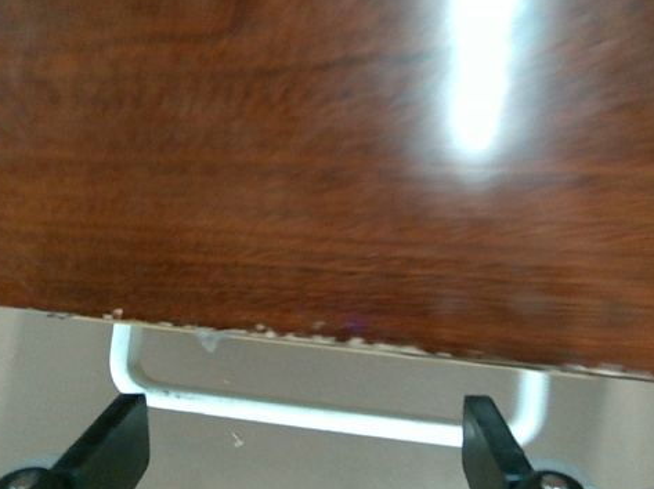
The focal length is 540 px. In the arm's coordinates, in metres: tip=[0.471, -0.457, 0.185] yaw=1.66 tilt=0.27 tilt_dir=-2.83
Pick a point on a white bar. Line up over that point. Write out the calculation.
White bar: pixel (335, 417)
Where the gripper would land: (318, 403)
Offset right in the picture ~ 0.007 m
Offset up in the picture ~ -0.006 m
Picture right, in the arm's axes = (cos(yaw), sin(yaw)) = (cos(1.66), sin(1.66)) = (-0.089, 0.996)
Picture up, in the arm's axes = (-sin(yaw), cos(yaw)) = (-0.996, -0.089)
Move = offset right * picture right + offset up * picture up = 0.007 * (-0.089, 0.996) + (-0.006) * (-0.996, -0.089) = (0.005, 0.008) m
New position = tip + move = (0.471, -0.457) + (0.005, 0.008) = (0.476, -0.449) m
Length of the move = sqrt(0.005**2 + 0.008**2) = 0.009 m
Lined up to begin with (within 0.02 m)? 0.009 < 0.02, so yes
